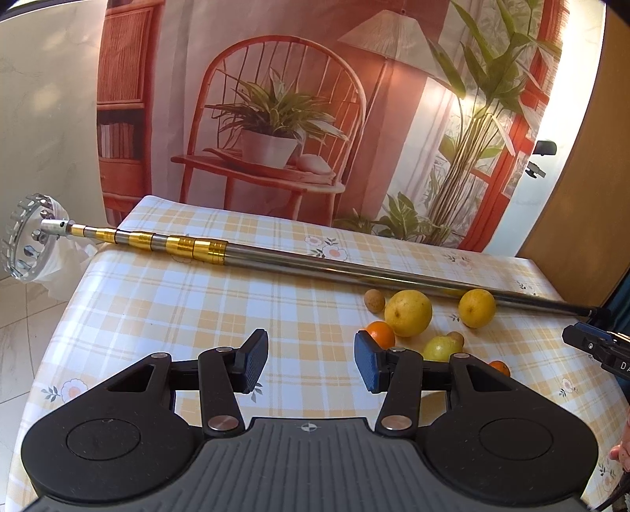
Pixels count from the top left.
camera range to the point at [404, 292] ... 32.2 centimetres.
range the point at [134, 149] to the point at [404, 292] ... 75.7 centimetres.
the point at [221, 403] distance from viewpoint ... 6.8 centimetres.
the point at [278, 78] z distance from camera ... 57.3 centimetres.
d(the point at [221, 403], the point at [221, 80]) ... 71.1 centimetres.
